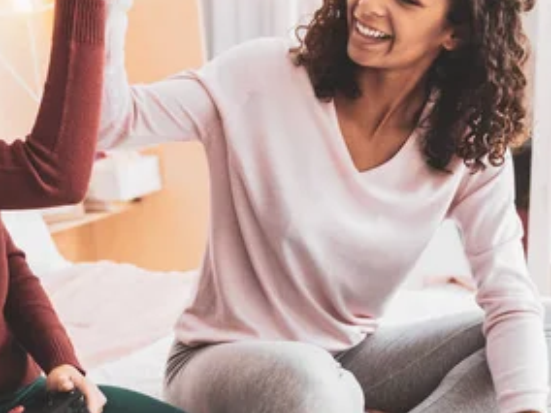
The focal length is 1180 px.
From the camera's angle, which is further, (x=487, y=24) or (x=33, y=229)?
(x=33, y=229)

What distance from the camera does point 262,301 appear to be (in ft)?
4.26

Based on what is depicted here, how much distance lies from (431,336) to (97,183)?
1.42m

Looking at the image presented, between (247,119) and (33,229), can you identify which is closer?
(247,119)

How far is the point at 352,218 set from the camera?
4.29ft

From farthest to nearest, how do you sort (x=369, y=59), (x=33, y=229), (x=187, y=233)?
1. (x=187, y=233)
2. (x=33, y=229)
3. (x=369, y=59)

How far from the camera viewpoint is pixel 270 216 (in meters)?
1.28

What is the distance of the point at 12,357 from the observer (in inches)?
46.6

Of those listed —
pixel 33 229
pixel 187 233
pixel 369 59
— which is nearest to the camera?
pixel 369 59

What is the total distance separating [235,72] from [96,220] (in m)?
1.49

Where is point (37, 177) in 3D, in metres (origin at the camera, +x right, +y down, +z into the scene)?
(-0.20, -0.02, 0.98)

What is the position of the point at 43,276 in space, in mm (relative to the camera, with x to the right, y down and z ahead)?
(-415, 126, 2094)

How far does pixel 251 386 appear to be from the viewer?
3.85 ft

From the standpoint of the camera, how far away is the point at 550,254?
246 cm

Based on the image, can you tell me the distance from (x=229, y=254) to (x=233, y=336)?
0.09 meters

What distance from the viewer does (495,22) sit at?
131cm

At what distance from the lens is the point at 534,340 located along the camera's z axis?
1281mm

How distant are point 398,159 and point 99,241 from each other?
1.63m

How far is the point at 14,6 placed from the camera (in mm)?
2407

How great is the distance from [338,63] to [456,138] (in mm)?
155

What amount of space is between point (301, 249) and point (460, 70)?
0.28 meters

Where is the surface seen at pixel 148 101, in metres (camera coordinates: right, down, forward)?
(-0.13, -0.11, 1.23)

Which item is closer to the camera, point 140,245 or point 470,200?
point 470,200
